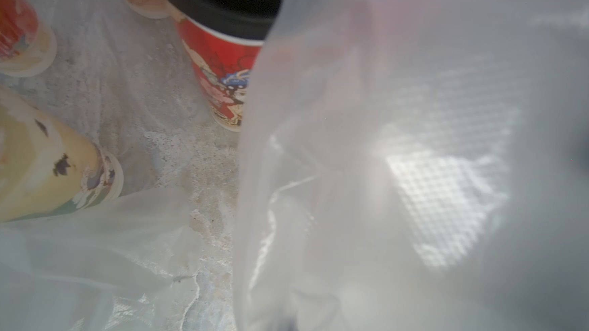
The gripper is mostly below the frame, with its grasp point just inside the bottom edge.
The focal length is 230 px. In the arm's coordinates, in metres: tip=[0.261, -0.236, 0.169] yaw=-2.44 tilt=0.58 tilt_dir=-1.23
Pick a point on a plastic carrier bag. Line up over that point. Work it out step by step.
Plastic carrier bag: at (77, 281)
Where the gripper would land: (253, 257)
Error right in the image: about -0.161 m
Error up in the image: about -0.013 m
Image right, in the arm's axes = (cos(yaw), sin(yaw)) = (cos(-2.44), sin(-2.44)) = (-0.764, -0.645)
Image up, in the arm's axes = (-sin(yaw), cos(yaw)) = (0.645, -0.764)
Move = error right * image right + error up * image up = -0.161 * (-0.764, -0.645) + (-0.013) * (0.645, -0.764) = (0.115, 0.114) m
Goal = tip + move = (0.261, -0.236) + (0.115, 0.114) = (0.376, -0.122) m
Length of the move = sqrt(0.115^2 + 0.114^2) = 0.162 m
Lined up to begin with (within 0.02 m)? 0.162 >= 0.02, so no
